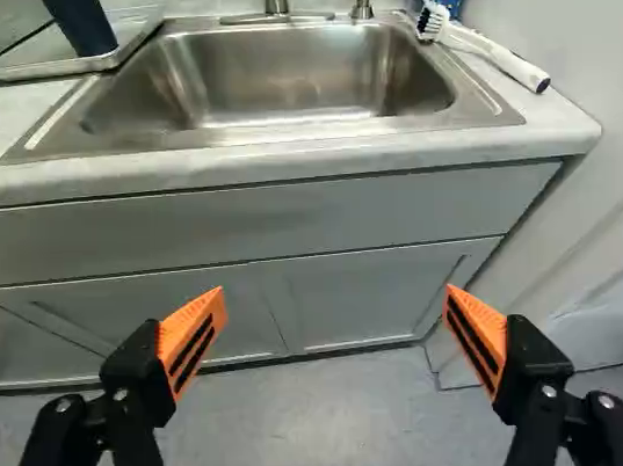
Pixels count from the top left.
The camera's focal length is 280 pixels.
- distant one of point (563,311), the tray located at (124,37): tray located at (124,37)
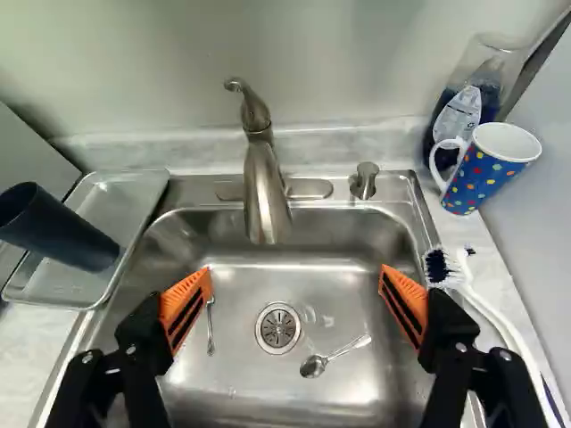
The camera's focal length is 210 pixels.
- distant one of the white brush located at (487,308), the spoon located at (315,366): spoon
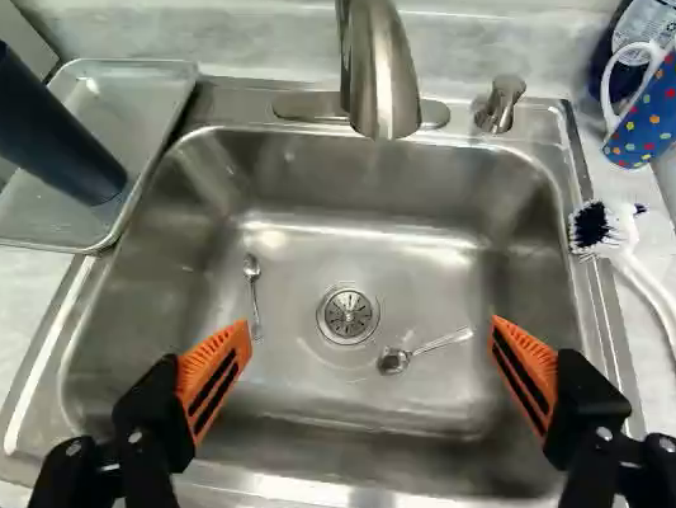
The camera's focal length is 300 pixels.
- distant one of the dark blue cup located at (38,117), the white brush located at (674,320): dark blue cup
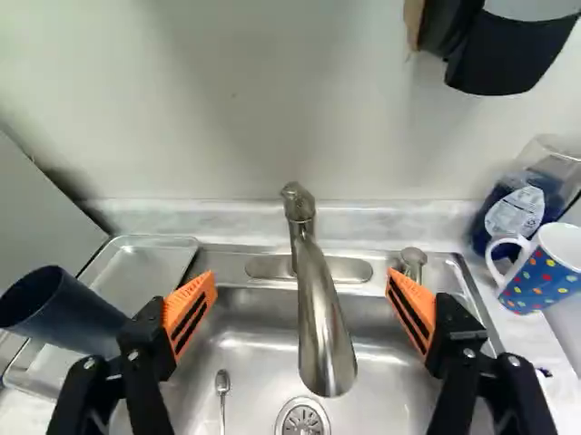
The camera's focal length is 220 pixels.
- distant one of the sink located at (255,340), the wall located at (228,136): sink
